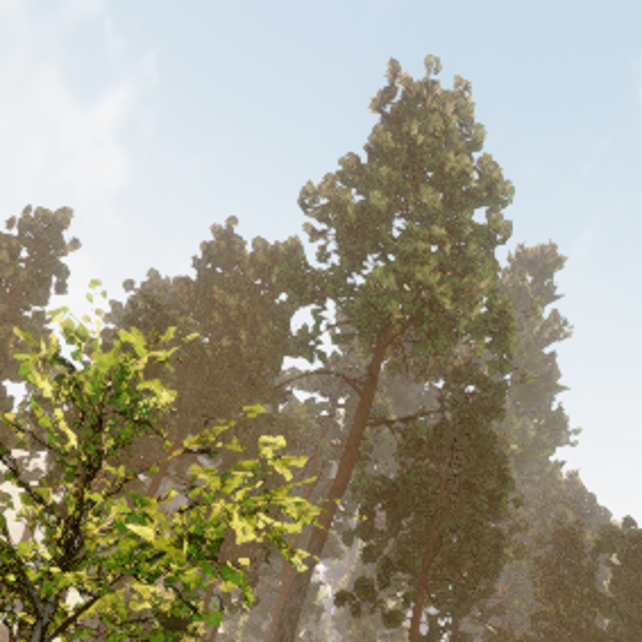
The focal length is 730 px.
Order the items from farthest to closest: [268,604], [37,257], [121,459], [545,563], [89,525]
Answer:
[268,604], [545,563], [37,257], [121,459], [89,525]

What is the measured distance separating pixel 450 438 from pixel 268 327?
52.8 feet

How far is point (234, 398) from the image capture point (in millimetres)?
52672

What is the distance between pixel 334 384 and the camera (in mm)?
75485

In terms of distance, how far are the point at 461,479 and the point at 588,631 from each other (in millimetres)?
15563

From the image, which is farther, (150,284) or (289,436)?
(150,284)

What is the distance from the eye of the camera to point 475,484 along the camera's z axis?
4806 centimetres

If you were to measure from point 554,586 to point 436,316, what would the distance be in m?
24.4

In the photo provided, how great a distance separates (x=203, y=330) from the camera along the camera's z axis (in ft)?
186

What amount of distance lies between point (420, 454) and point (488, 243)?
54.5ft

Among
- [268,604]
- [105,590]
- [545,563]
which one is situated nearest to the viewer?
[105,590]

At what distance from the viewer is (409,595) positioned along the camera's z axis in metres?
44.0

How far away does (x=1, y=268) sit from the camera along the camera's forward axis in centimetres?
5194

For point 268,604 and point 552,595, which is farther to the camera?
point 268,604

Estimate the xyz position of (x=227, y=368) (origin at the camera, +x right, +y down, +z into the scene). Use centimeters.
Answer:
(-755, 405, 5812)

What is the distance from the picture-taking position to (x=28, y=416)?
42157 mm

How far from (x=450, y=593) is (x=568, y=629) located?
484 inches

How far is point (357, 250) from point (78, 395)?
38.4 m

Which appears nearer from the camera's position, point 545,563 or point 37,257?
point 37,257

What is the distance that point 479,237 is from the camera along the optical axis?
5473 centimetres

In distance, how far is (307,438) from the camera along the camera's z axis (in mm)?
66432

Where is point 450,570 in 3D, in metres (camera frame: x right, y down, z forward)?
(8.60, 16.83, 47.53)

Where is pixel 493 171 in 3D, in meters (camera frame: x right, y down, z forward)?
(13.16, -11.22, 57.10)
